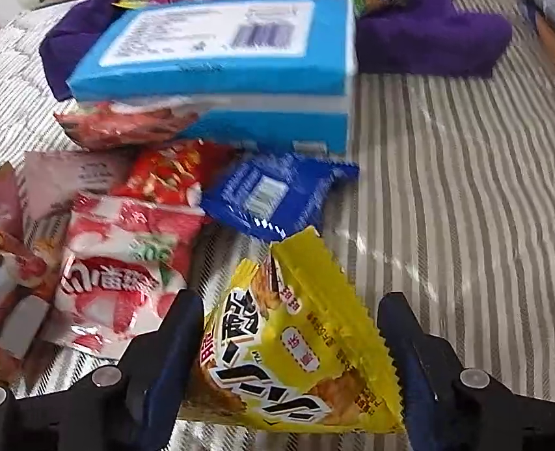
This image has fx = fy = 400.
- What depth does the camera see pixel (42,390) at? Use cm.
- 14.6 centimeters
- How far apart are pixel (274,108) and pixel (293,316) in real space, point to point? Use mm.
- 132 millimeters
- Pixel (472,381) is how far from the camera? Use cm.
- 7.3 centimeters
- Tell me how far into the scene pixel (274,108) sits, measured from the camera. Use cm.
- 19.2 centimeters
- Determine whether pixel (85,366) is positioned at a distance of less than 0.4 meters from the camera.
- Yes
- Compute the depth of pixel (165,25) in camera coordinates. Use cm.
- 20.8 centimeters
